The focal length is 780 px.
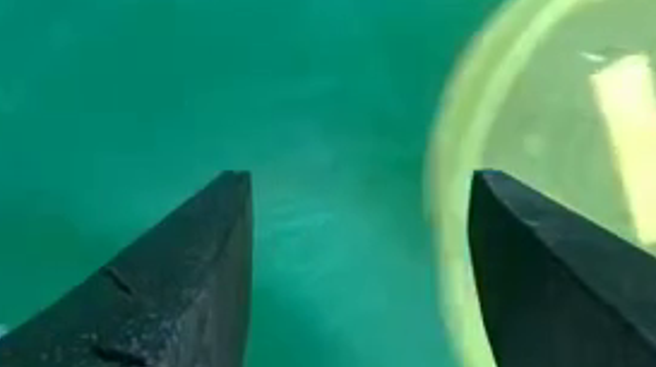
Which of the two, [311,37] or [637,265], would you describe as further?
[311,37]

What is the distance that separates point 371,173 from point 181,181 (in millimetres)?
44

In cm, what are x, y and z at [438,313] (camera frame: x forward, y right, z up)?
(20.1, 2.7, -3.2)

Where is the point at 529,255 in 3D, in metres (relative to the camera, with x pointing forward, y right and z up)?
(0.089, 0.022, -0.008)

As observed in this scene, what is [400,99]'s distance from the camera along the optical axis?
0.182m

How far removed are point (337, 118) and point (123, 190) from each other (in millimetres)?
52

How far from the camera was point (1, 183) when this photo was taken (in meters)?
0.175

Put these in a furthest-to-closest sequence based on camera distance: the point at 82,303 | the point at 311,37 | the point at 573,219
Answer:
the point at 311,37 > the point at 573,219 > the point at 82,303

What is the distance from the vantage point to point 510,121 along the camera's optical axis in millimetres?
186

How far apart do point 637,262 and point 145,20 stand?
121 mm

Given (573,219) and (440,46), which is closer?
(573,219)

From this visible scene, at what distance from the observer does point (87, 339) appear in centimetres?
6.4

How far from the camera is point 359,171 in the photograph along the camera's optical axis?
0.611 ft

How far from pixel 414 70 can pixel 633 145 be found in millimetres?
58

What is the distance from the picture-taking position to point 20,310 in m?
0.185

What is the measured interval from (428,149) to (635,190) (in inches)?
2.13

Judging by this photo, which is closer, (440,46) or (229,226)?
(229,226)

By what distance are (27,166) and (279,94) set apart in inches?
2.33

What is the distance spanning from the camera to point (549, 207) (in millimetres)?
95

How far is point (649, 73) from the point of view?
0.188m

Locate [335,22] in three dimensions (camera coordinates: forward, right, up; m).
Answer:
(0.174, 0.002, 0.037)

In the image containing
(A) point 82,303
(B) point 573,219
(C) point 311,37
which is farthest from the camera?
(C) point 311,37

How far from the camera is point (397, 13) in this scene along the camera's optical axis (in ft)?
0.576
